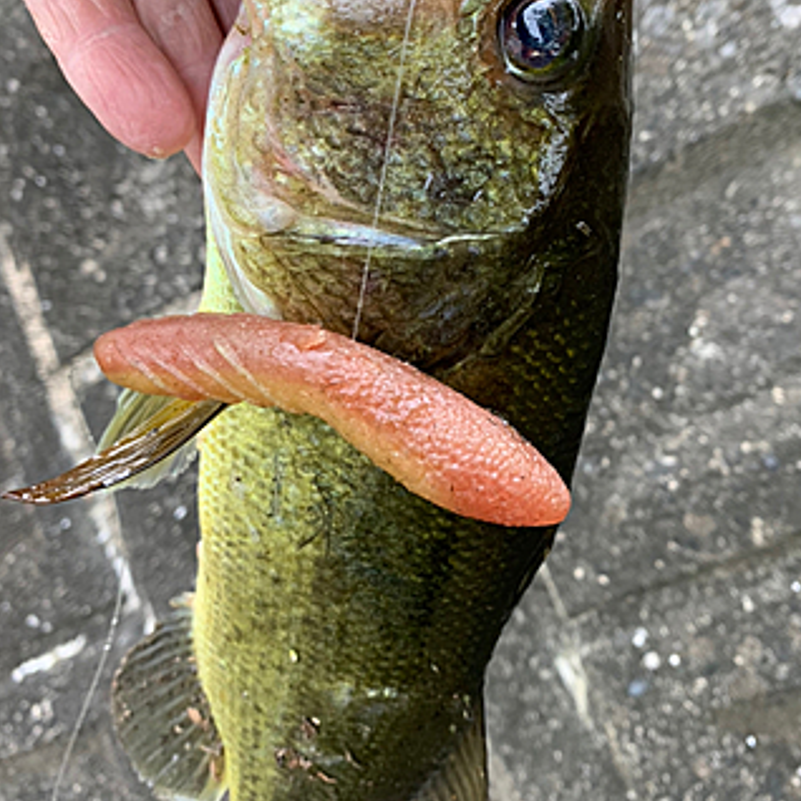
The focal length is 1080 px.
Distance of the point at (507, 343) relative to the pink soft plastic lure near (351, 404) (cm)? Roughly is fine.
~4 centimetres
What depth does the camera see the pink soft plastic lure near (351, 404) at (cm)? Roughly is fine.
~18 centimetres
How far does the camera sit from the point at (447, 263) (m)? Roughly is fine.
~0.20 metres
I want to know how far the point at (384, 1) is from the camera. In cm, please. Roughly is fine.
~19 centimetres
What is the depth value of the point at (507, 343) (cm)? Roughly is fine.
~21 centimetres
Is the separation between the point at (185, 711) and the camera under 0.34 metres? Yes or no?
yes
